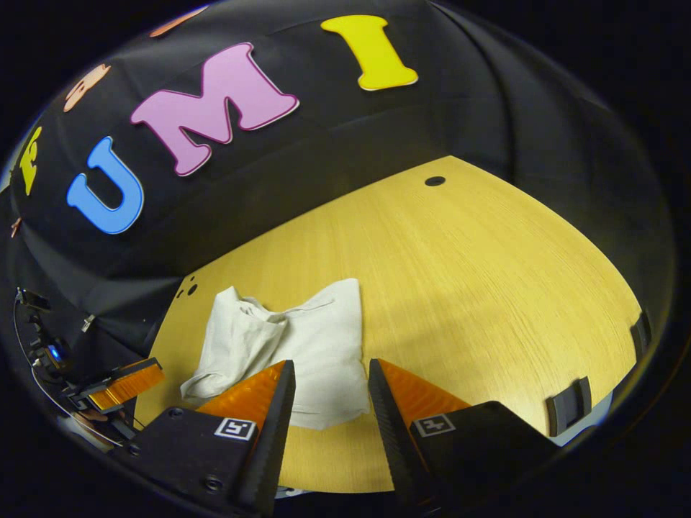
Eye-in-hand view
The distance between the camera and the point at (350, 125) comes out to 20.9 inches.
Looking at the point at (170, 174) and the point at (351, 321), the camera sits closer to the point at (351, 321).
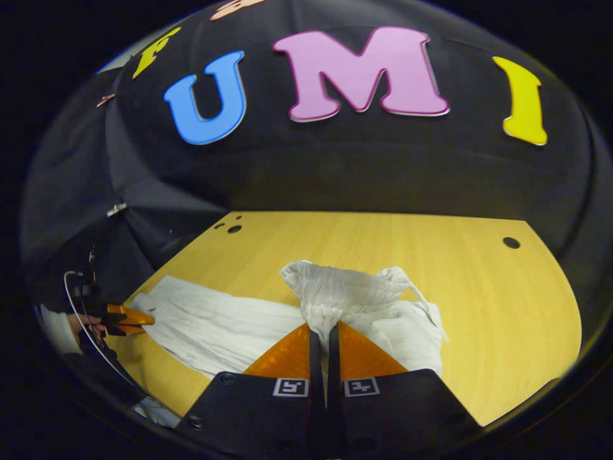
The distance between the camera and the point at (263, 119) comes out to 18.6 inches.
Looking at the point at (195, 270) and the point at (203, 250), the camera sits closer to the point at (195, 270).
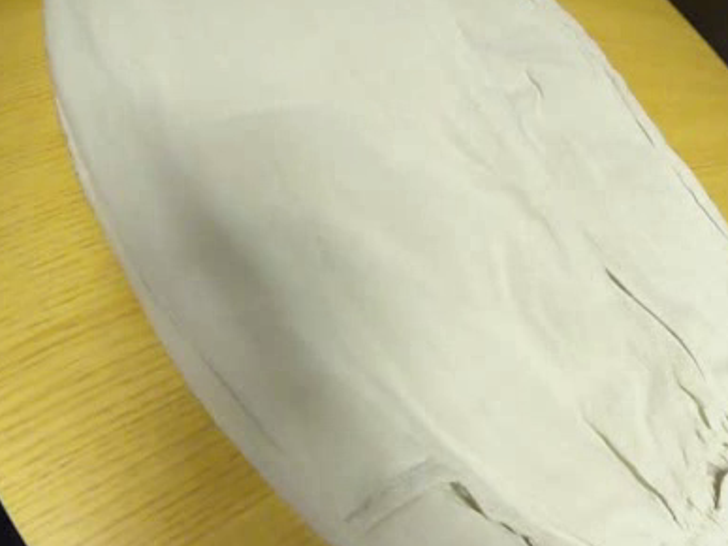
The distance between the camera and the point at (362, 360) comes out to 8.6 inches.
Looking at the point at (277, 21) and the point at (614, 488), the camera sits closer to the point at (614, 488).
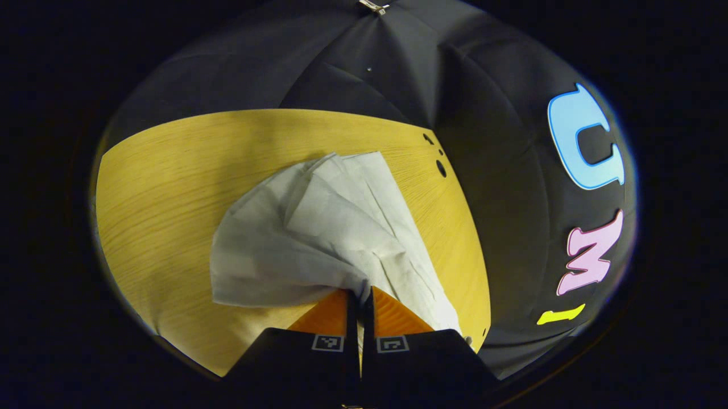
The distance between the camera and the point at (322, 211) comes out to 5.5 inches.
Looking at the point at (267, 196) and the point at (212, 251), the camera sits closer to the point at (212, 251).
